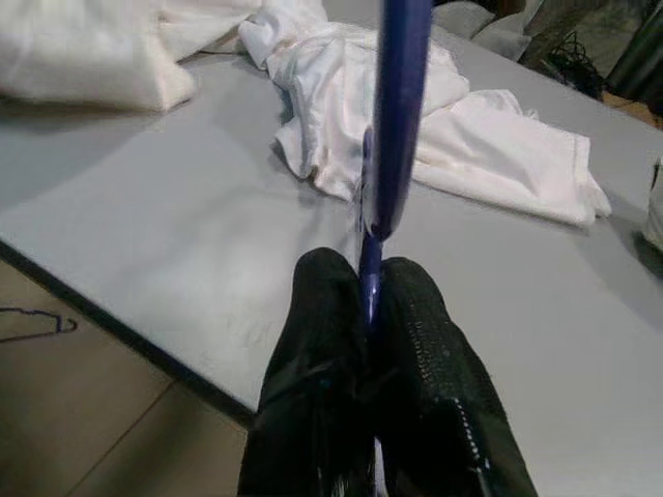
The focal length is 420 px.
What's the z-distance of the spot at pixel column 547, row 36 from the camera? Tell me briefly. Its depth is about 48.3 inches.
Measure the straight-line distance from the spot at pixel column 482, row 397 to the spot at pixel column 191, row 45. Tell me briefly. About 14.8 inches, straight-line.
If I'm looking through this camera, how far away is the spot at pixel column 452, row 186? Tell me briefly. Estimated at 12.5 inches.
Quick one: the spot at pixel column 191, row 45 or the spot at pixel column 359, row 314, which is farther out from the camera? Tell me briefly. The spot at pixel column 191, row 45 sits farther back.
